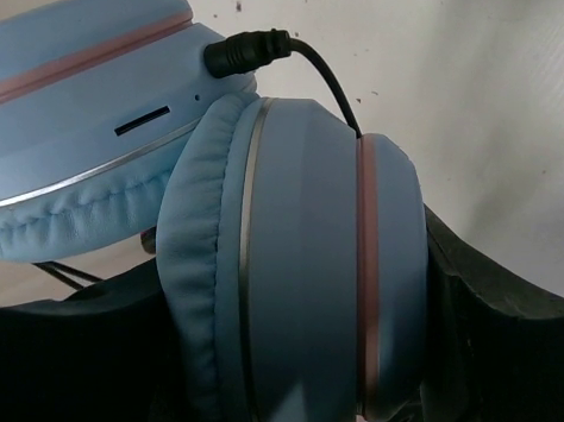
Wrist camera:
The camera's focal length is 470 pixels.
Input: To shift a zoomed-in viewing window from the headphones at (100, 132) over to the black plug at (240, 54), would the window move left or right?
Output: Right.
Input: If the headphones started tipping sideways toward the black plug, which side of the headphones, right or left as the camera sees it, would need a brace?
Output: Right.
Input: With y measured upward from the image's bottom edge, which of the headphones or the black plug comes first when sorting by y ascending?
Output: The headphones.
